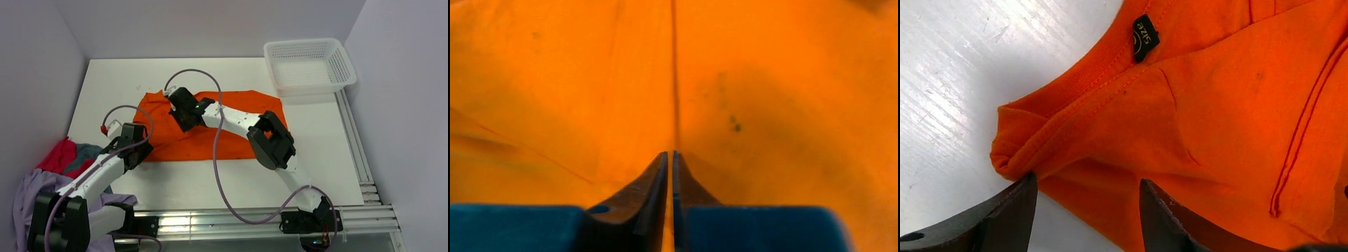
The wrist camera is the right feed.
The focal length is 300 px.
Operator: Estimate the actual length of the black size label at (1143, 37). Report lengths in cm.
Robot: I'd guess 1.9 cm.
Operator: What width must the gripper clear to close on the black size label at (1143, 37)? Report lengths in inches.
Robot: About 0.5 in across.
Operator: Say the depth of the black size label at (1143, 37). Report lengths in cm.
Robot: The depth is 15.1 cm.
